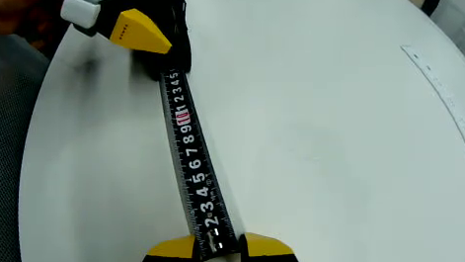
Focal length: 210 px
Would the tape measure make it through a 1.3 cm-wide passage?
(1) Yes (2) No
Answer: (2)
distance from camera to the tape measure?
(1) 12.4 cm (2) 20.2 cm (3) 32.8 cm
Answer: (1)
